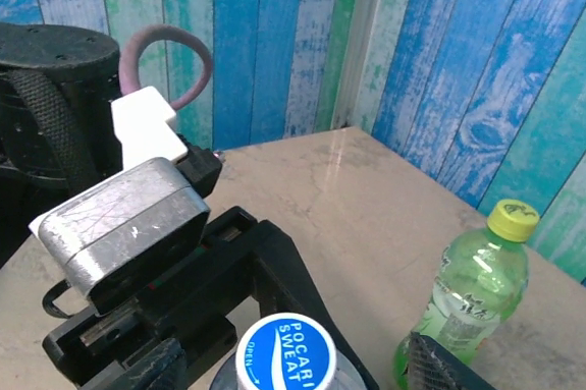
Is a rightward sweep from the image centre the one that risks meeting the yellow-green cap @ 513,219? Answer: yes
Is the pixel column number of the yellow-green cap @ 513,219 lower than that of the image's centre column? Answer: no
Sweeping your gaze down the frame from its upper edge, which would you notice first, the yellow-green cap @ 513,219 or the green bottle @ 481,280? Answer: the yellow-green cap
